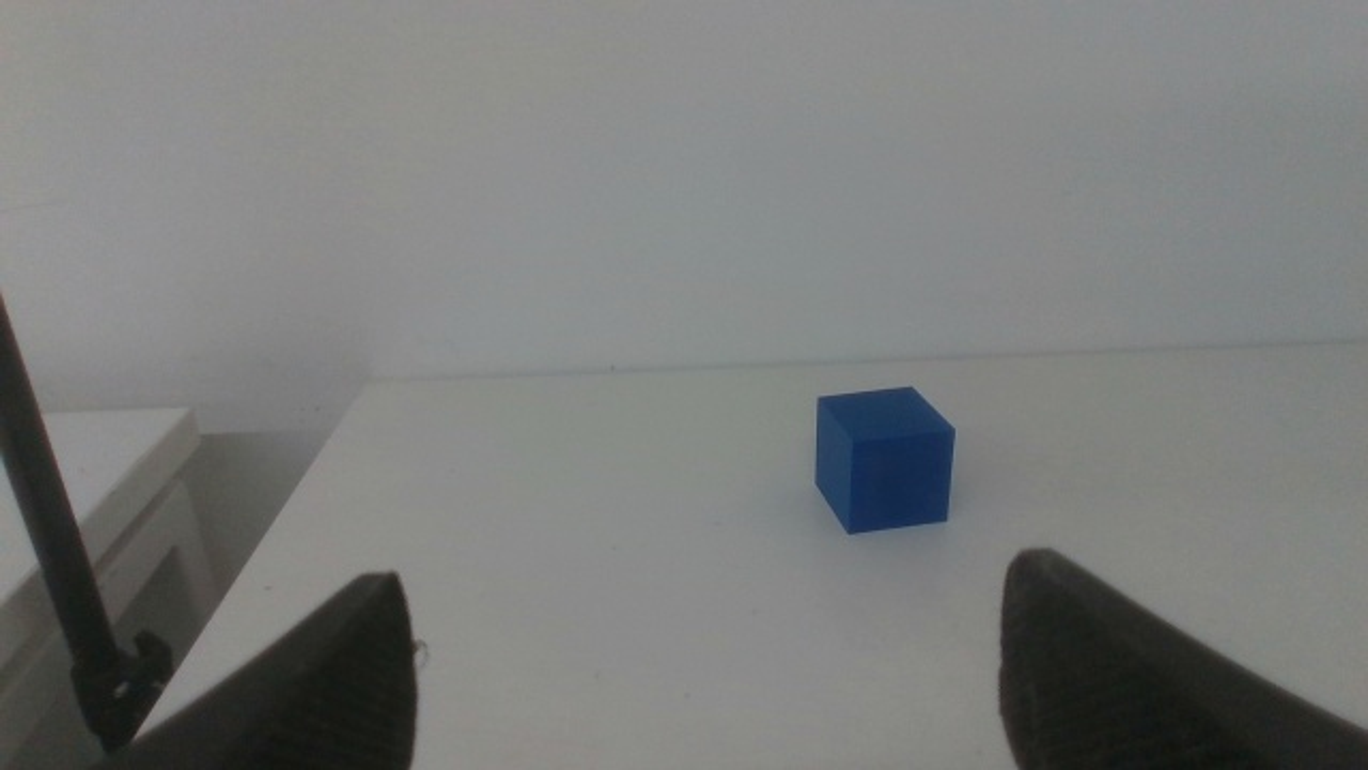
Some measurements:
Prompt: Please work out how wide the blue cube is. A rough figure will do. Don't use digits.
Response: seven centimetres

Prompt: What's the depth of the blue cube in this frame? A rough figure will do. Don't use digits.
Response: forty-five centimetres

